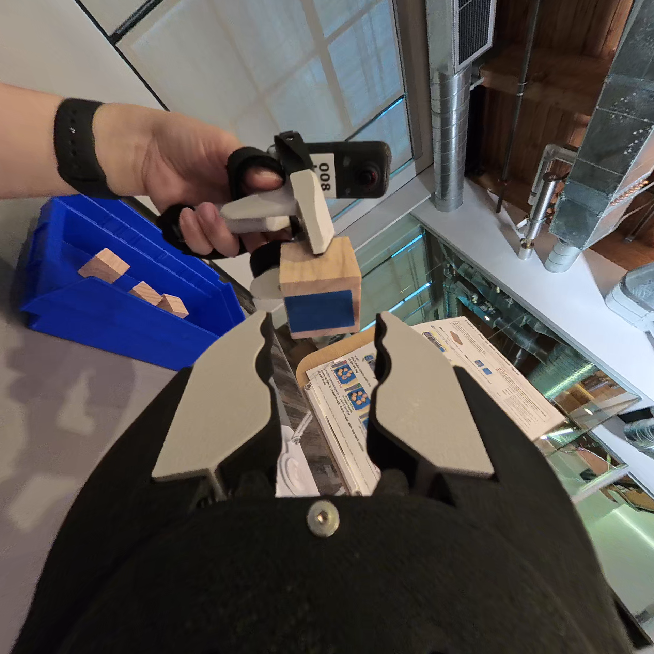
Relative to the camera, point <91, 389> sits at a depth of 30.6 centimeters.
Measured from the camera, point <45, 3> is 156.7 centimeters away.
From the viewpoint of this photo, point <460, 247> is 306.6 centimeters away.
The distance from the camera to point <532, 428> comes out to 47.7 centimeters.
Taking point <58, 292> as the reference, point <460, 198> is farther away by 290.4 centimeters.
From where the picture was taken, point <138, 472> is about 6.2 centimeters away.
